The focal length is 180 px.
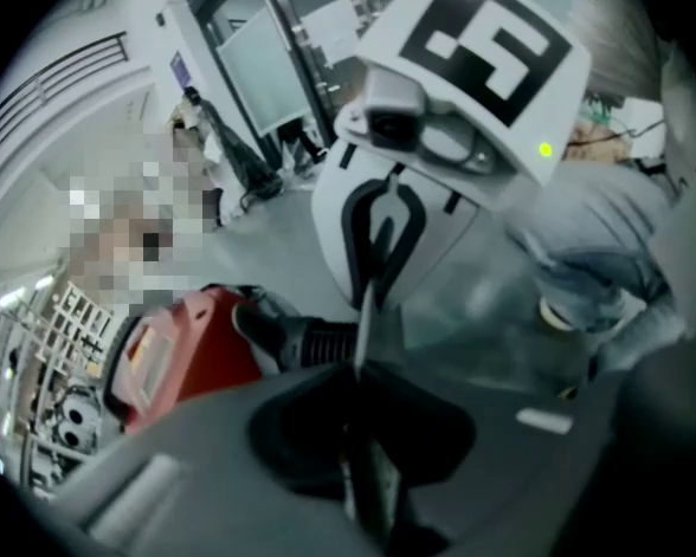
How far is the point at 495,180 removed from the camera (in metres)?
0.077

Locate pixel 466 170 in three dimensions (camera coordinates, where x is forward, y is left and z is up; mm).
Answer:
(81, -68, 62)

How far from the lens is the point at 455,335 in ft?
1.458

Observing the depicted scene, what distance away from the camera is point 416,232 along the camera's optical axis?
111 mm

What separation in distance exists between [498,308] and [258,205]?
2124mm

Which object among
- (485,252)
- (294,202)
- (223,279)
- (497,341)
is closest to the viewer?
(497,341)

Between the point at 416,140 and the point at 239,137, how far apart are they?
2.155 metres

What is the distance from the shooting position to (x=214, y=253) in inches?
52.19

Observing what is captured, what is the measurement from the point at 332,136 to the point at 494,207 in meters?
1.849

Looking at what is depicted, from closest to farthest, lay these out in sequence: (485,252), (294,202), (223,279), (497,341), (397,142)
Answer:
(397,142) < (497,341) < (485,252) < (223,279) < (294,202)

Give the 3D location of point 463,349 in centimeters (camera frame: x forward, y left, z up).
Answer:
(41.4, -31.1, -19.5)

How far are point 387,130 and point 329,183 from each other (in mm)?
48

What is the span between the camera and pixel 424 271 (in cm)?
11.3

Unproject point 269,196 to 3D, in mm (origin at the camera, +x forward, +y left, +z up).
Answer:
(1736, 851, 876)

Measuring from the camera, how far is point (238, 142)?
4.373 feet

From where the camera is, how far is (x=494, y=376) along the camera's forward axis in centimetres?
34.3

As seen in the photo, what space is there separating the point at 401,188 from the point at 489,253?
665 millimetres

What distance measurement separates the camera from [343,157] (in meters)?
0.100

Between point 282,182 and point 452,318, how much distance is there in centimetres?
191.5

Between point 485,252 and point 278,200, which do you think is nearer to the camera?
point 485,252

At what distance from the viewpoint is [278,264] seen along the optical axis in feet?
2.923

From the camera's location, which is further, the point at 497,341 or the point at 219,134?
the point at 219,134

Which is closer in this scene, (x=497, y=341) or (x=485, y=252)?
(x=497, y=341)
